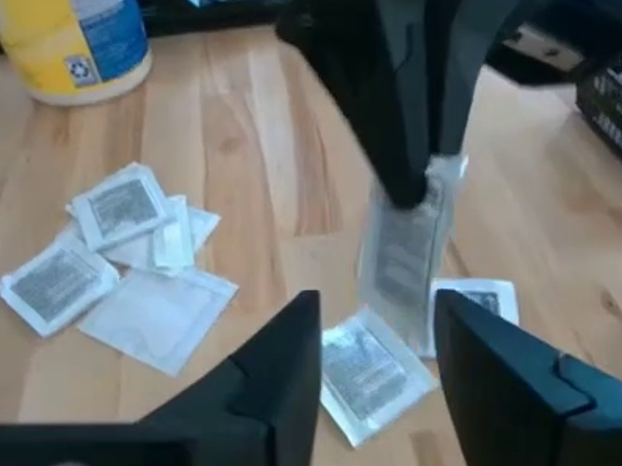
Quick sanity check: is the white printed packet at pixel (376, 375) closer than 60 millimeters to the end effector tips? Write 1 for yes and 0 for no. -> 0
